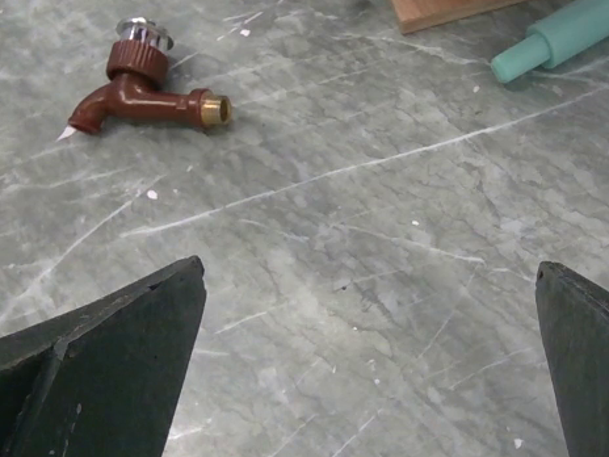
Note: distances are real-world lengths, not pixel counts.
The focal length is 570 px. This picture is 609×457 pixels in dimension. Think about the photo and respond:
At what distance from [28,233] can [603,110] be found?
38.3cm

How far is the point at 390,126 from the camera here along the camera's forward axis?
1.228 feet

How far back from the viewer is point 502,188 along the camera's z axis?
1.117 ft

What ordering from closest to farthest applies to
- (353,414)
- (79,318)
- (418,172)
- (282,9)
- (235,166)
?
(79,318), (353,414), (418,172), (235,166), (282,9)

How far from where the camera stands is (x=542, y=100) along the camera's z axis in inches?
14.16

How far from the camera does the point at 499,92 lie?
369 mm

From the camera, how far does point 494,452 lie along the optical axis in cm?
28.4

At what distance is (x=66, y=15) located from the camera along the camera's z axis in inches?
18.67

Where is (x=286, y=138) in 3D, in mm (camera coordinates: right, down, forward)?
(-11, -60, 386)

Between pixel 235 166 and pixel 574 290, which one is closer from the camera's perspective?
pixel 574 290

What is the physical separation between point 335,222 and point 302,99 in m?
0.099

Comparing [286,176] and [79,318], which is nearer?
[79,318]

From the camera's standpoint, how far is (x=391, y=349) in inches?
12.42

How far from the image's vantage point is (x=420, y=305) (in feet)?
1.057

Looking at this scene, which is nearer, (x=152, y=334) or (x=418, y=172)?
(x=152, y=334)

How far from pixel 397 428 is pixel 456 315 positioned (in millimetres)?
69

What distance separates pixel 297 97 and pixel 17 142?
0.654 ft

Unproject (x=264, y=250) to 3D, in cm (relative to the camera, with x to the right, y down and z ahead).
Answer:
(-2.3, 1.3, 35.6)

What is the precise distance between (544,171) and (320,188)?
0.142m

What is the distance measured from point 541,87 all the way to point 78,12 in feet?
1.194

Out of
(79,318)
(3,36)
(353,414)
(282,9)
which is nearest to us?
(79,318)

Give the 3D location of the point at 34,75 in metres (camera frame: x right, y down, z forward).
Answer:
(-0.200, -0.115, 0.453)

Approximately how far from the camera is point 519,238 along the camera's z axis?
32.6 centimetres
